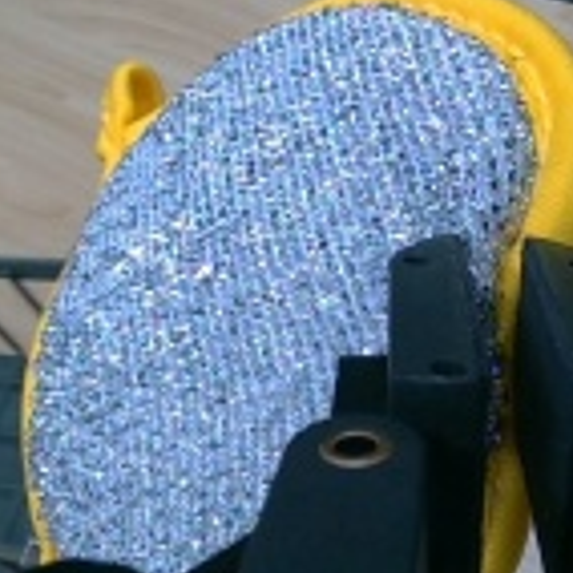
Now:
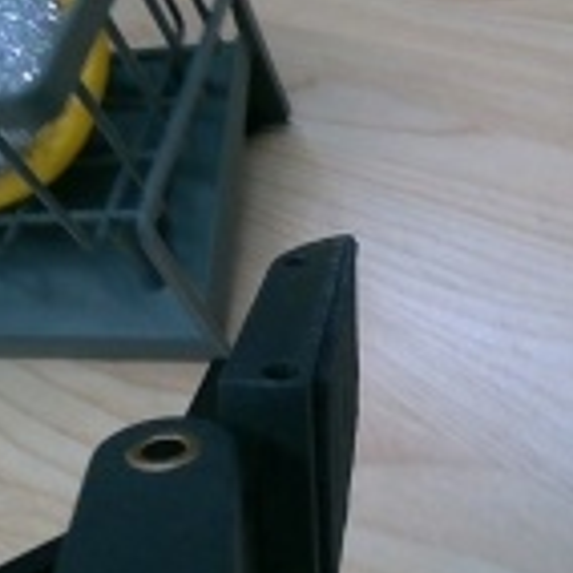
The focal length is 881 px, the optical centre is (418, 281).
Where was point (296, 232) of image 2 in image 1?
hidden
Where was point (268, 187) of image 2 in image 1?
hidden
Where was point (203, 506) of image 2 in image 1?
on the gripper
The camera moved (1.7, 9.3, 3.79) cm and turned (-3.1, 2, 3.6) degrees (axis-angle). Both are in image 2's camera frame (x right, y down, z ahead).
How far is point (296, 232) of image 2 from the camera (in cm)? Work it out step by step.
In image 1: hidden, so can't triangulate
Estimated depth ≈ 26.8 cm
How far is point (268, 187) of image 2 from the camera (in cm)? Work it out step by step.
In image 1: hidden, so can't triangulate
Estimated depth ≈ 28.0 cm
